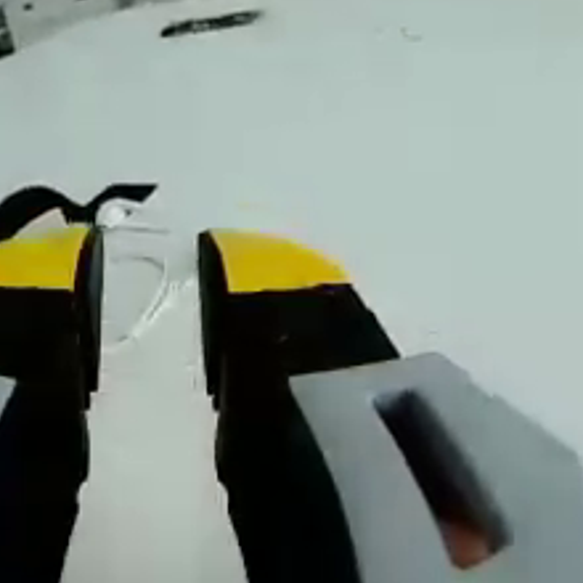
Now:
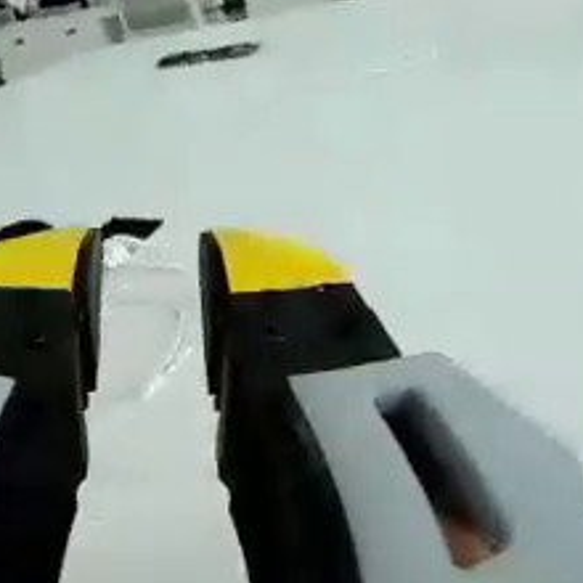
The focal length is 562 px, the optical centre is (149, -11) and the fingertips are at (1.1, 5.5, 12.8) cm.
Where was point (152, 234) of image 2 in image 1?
[147, 197]
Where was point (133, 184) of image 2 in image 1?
[135, 149]
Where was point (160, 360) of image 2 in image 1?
[147, 305]
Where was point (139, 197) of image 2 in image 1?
[138, 163]
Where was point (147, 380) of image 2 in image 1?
[135, 322]
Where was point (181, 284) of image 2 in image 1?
[168, 242]
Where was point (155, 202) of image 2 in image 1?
[152, 167]
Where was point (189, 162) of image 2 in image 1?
[190, 130]
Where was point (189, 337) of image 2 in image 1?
[174, 289]
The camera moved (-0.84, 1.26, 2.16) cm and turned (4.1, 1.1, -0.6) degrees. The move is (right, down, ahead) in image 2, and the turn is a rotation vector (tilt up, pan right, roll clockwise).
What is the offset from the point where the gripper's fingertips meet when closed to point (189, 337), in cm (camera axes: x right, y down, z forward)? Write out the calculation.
In image 1: (174, 289)
Lens distortion: too large to triangulate
Depth ≈ 18.0 cm
Right of the camera ≈ 1.5 cm
Down from the camera ≈ 13.0 cm
Offset = (right, down, depth) - fingertips = (1.5, 13.0, 18.0) - (1.1, 5.5, 12.8) = (0.4, 7.5, 5.2) cm
Between the fingers? no
